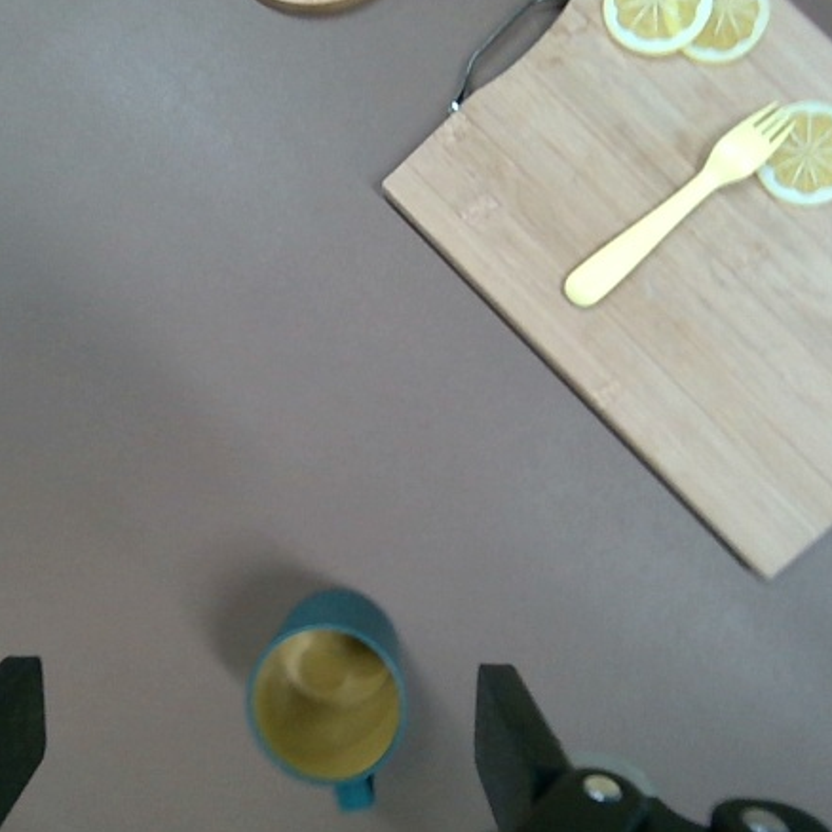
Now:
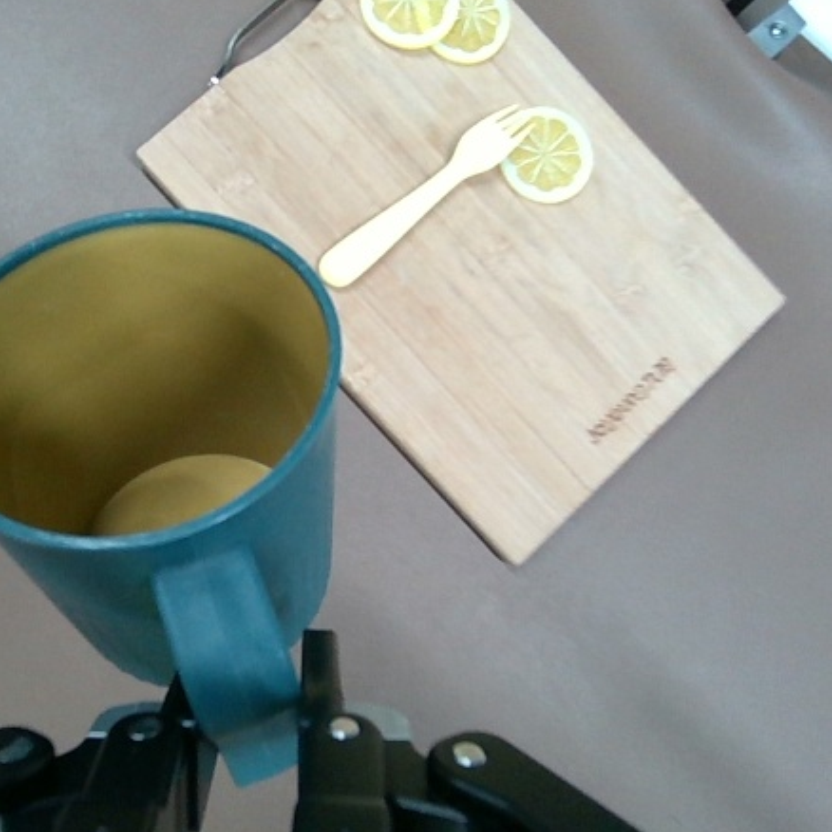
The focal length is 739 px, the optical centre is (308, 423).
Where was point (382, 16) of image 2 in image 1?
[627, 22]
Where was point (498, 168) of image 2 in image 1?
[755, 173]
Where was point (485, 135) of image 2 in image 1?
[741, 140]
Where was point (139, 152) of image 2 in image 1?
[385, 183]
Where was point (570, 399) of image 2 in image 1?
[831, 411]
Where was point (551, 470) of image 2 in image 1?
[808, 483]
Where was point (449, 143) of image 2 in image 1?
[699, 150]
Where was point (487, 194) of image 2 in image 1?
[740, 201]
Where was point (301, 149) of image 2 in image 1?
[543, 168]
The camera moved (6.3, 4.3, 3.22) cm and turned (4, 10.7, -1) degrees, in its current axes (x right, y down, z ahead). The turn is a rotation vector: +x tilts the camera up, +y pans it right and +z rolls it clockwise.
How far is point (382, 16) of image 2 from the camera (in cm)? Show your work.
In image 1: (627, 22)
Lens distortion: small
Corrected for the turn = (627, 22) rotated by (-4, -10.7, 1) degrees = (472, 111)
Parallax in y = 111 − 16 = 95 px
Pixels from centre = 111 − 423 = -312 px
Depth = (focal length × move down − pixels from centre × move ahead) / parallax = (739 × 4.3 − (-312) × 3.22) / 95 = (3177.7 − (-1004.64)) / 95 = 4182.34 / 95 = 44.0 cm
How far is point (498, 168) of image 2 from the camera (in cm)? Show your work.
In image 1: (755, 173)
Lens distortion: small
Corrected for the turn = (755, 173) rotated by (-4, -10.7, 1) degrees = (581, 254)
Parallax in y = 254 − 168 = 86 px
Pixels from centre = 254 − 423 = -169 px
Depth = (focal length × move down − pixels from centre × move ahead) / parallax = (739 × 4.3 − (-169) × 3.22) / 86 = (3177.7 − (-544.18)) / 86 = 3721.88 / 86 = 43.3 cm
